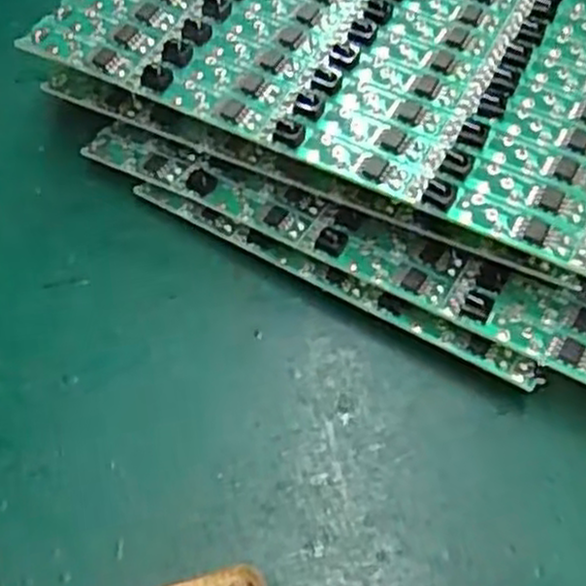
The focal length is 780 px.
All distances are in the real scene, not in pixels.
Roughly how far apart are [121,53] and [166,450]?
8.2 centimetres

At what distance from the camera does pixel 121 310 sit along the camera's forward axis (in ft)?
0.54

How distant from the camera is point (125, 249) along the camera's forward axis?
0.565 feet

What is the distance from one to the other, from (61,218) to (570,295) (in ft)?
0.37

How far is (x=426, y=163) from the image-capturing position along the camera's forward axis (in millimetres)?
147

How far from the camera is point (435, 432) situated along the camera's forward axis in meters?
0.15

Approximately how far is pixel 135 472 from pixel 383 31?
0.342 feet

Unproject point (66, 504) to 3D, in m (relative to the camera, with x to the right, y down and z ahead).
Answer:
(-0.041, 0.038, 0.142)

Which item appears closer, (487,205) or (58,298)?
(487,205)

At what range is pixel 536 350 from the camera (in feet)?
0.47

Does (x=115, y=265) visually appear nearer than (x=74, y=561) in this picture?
No

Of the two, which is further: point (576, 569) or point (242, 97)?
point (242, 97)

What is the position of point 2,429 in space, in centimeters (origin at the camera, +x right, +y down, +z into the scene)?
(-5.6, 2.6, 15.1)

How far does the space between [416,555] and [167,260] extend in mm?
79

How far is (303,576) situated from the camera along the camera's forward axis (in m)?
0.13

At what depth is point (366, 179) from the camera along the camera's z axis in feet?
0.48

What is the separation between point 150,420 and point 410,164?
2.77 inches

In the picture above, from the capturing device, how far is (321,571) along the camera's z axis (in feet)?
0.44

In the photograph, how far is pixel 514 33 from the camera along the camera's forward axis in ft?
0.53

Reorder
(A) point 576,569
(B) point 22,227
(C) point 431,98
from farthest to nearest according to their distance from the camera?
1. (B) point 22,227
2. (C) point 431,98
3. (A) point 576,569

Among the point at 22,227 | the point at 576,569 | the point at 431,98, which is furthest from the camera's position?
the point at 22,227

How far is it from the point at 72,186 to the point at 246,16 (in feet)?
0.19

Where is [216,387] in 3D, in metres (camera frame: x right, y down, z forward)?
(-0.015, 0.019, 0.156)
